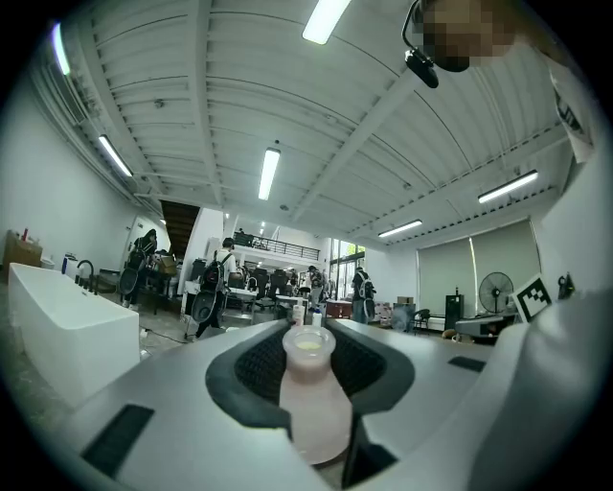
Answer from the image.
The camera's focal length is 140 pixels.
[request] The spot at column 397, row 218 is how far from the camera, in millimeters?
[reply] 3272
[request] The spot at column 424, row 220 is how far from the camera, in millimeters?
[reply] 3157
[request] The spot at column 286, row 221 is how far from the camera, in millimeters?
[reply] 4036
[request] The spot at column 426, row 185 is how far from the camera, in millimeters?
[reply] 2074
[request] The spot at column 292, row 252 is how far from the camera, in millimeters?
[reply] 6854
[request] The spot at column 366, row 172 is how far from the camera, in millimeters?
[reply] 2152
